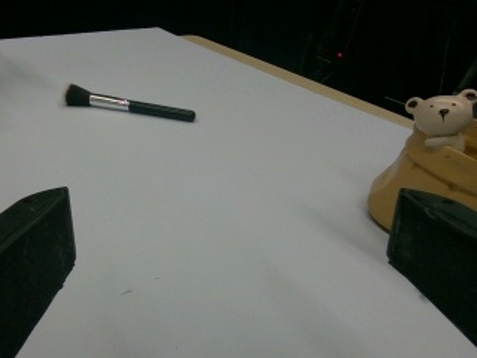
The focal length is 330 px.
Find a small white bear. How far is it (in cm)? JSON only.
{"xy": [443, 112], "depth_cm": 18.6}
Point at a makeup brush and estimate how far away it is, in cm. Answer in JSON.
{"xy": [78, 97], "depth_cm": 35.6}
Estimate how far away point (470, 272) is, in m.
0.065
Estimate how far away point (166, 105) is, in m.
0.389
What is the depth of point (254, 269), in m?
0.204
